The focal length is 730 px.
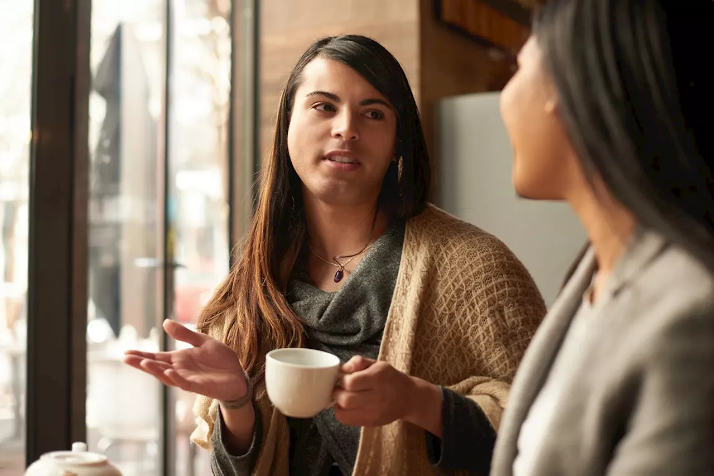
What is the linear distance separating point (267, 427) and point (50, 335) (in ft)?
2.98

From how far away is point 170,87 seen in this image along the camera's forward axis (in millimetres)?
2627

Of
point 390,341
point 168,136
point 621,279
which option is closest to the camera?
point 621,279

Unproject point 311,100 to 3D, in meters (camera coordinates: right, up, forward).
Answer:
(-0.08, 0.24, 1.26)

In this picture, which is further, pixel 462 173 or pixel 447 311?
pixel 462 173

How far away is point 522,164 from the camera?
0.63 m

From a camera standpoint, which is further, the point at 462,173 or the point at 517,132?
the point at 462,173

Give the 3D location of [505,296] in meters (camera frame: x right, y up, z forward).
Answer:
(0.25, -0.10, 1.21)

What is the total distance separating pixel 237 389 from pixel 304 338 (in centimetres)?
21

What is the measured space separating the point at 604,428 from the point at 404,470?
65cm

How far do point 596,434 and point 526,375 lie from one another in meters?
0.11

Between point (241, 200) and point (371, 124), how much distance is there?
188 cm

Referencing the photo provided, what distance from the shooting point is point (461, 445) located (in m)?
1.06

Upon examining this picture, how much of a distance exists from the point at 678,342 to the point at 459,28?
8.65 ft

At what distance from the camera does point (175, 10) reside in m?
2.69

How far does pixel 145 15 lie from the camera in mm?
2547

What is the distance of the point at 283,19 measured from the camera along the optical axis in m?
2.95

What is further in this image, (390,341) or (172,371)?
(390,341)

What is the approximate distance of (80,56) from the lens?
78.7 inches

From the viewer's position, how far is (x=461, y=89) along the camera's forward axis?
302cm

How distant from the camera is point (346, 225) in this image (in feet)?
4.44

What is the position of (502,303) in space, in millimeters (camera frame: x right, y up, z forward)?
(240, -109, 1209)

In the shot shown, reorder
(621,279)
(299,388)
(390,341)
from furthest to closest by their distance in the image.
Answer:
(390,341) → (299,388) → (621,279)
